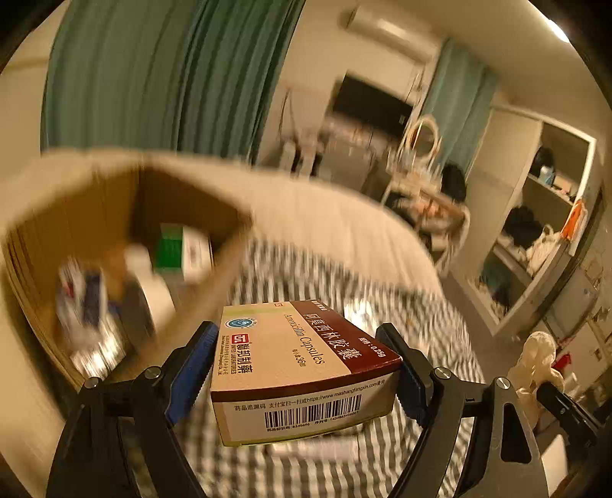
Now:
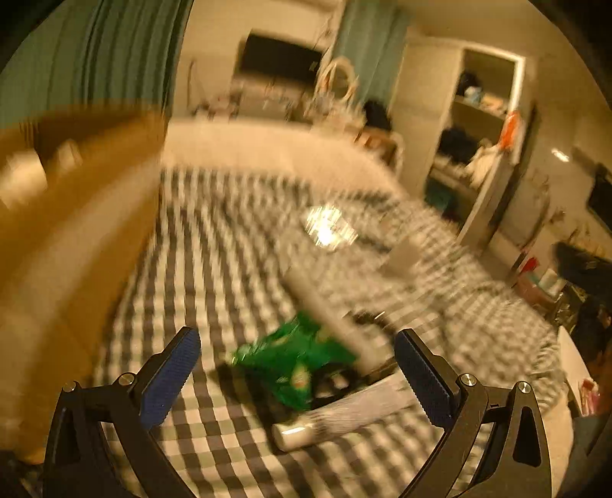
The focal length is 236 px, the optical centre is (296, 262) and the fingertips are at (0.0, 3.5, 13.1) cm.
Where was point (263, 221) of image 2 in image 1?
[314, 302]
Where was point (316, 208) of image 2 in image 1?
[355, 300]
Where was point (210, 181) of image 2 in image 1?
[280, 257]
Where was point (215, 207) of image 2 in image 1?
[280, 282]
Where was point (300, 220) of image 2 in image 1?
[342, 307]
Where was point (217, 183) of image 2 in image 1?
[285, 260]
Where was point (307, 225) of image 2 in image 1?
[345, 311]
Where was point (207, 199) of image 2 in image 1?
[275, 273]
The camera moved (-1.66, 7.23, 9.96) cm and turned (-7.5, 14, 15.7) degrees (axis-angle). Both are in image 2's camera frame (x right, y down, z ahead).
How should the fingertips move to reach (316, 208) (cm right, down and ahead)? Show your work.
In image 1: (355, 300)
Lens distortion: small
Corrected for the turn = (355, 300) rotated by (7.5, -14, -15.7) degrees = (300, 259)
Shift in y = 259 - 208 = 51 px
Pixels from centre = 259 - 262 = -3 px
Depth = (focal length * move down - pixels from centre * move ahead) / shift = (236 * 7.23 - (-3) * 9.96) / 51 = (1706.28 - (-29.88)) / 51 = 1736.16 / 51 = 34.0 cm
Right of the camera = (x - centre x) * depth / focal length = (316 - 296) * 34.0 / 236 = 2.9 cm
Down from the camera = (y - centre y) * depth / focal length = (208 - 262) * 34.0 / 236 = -7.8 cm
Offset = (right, down, depth) - fingertips = (2.9, -7.8, 34.0) - (0.0, 3.5, 13.1) = (2.9, -11.3, 20.9) cm
Between the fingers? no
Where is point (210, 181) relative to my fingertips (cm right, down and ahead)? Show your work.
In image 1: (280, 257)
Lens distortion: too large to triangulate
Depth: about 29.5 cm
Right of the camera: about -11.9 cm
Down from the camera: about -11.1 cm
Offset = (right, down, depth) - fingertips = (-11.9, -11.1, 29.5) - (0.0, 3.5, 13.1) = (-11.9, -14.6, 16.4) cm
Between the fingers? no
